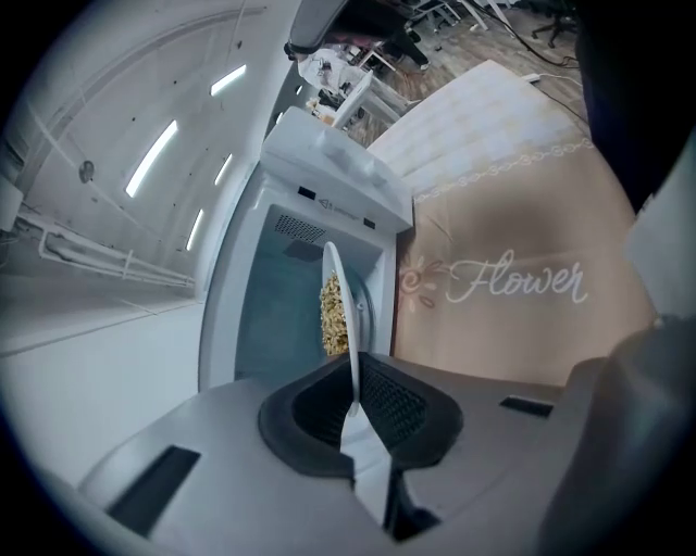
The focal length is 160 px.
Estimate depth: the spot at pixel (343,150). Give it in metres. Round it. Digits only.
0.17
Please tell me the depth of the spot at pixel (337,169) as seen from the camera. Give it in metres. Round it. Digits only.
0.18
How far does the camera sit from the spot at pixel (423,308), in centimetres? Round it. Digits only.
23
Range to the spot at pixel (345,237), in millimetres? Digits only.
227
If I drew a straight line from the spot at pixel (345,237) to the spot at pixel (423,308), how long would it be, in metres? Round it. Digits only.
0.16
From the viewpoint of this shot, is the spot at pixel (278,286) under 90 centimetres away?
yes
